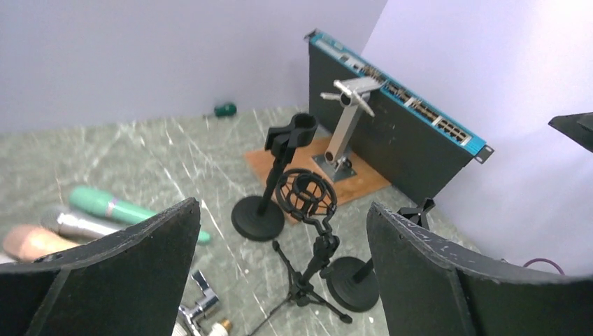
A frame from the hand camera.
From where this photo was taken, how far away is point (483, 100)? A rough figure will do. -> about 0.75m
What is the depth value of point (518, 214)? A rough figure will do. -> about 0.74m
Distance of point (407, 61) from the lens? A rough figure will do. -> about 0.88m
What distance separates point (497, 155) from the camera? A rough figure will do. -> about 0.76m
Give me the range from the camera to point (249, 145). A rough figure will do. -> about 0.78m
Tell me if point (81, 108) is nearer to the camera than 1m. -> yep
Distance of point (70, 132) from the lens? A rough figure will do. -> about 0.62m
